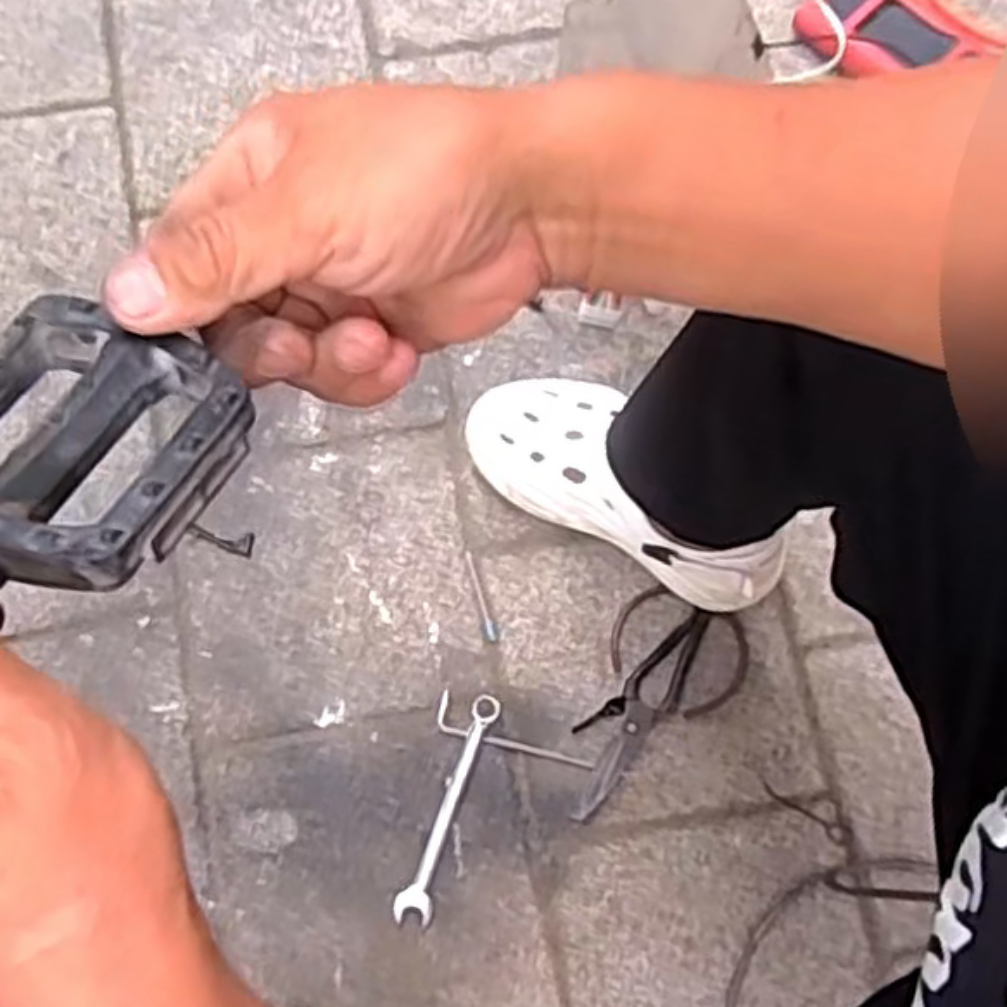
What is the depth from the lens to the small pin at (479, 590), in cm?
92.0
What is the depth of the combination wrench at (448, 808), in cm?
87.9
